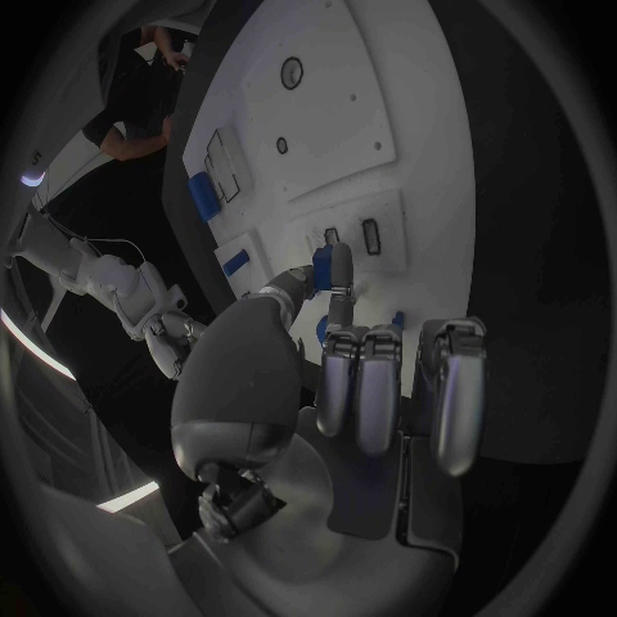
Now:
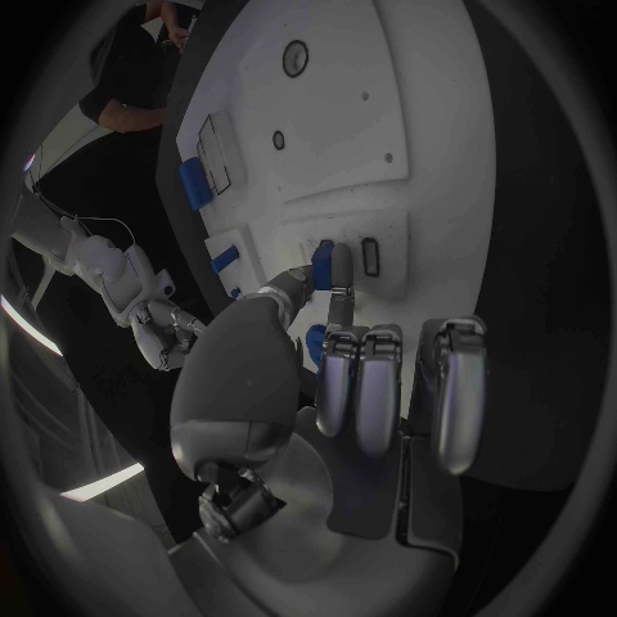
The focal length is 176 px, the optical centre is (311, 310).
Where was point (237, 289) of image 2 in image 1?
[247, 293]
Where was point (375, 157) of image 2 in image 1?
[367, 147]
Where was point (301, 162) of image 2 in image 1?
[303, 162]
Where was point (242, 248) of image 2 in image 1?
[251, 251]
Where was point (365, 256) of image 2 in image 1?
[366, 236]
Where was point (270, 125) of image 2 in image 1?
[274, 133]
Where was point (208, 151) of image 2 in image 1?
[216, 163]
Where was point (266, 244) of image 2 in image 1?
[275, 244]
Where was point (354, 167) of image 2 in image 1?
[349, 159]
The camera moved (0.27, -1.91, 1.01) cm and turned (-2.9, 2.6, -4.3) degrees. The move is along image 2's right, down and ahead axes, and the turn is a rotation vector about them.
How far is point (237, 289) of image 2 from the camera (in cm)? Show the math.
Match in image 1: (247, 293)
Lens distortion: small
With the camera's turn undone = (247, 293) rotated by (2.9, -2.6, 4.3) degrees = (239, 278)
Parallax in y = 278 - 289 = -11 px
Pixels from centre = 278 - 310 = -32 px
Depth = (focal length * move down - pixels from centre * move ahead) / parallax = (176 * (-1.91) - (-32) * 1.01) / (-11) = (-336.16 - (-32.32)) / (-11) = -303.84 / (-11) = 27.6 cm
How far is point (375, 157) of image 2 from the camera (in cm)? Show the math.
Match in image 1: (367, 147)
Lens distortion: too large to triangulate
Depth by eye ~ 8.2 cm
